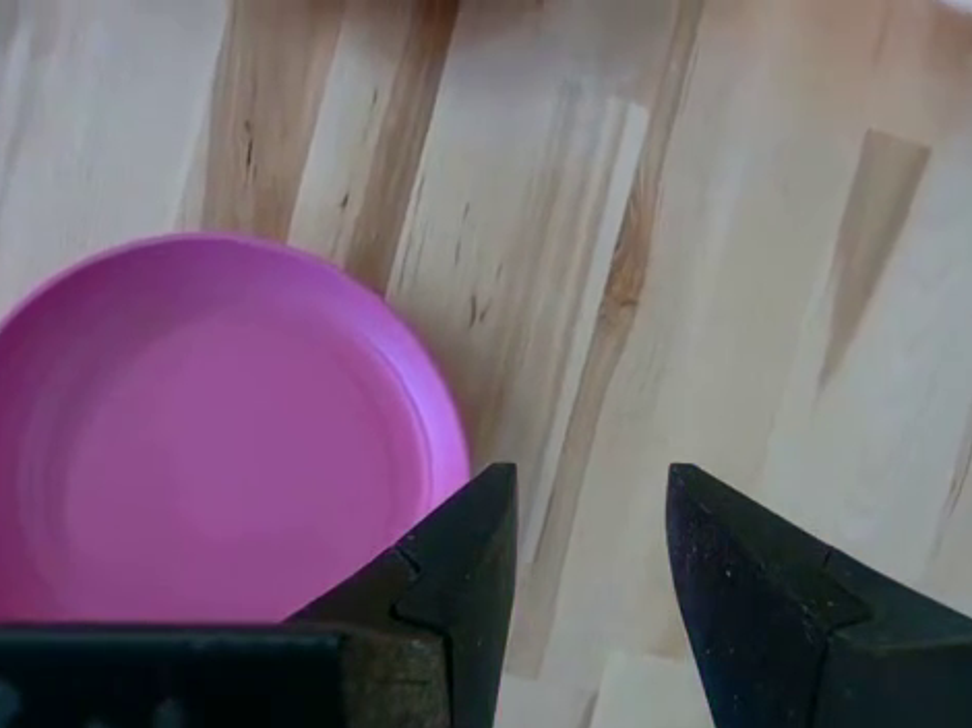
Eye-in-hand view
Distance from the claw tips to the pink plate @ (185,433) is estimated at 22 cm.
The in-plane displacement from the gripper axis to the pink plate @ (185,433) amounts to 15 cm left and 6 cm down.
